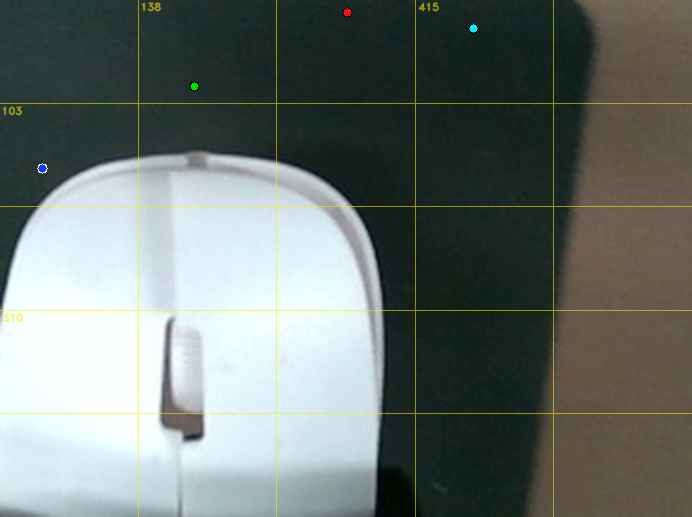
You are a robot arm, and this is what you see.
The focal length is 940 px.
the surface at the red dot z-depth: 17.9 centimetres
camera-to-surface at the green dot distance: 18.1 centimetres
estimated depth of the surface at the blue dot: 18.4 centimetres
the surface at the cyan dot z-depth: 18.1 centimetres
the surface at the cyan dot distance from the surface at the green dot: 5.5 centimetres
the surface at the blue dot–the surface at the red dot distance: 6.8 centimetres
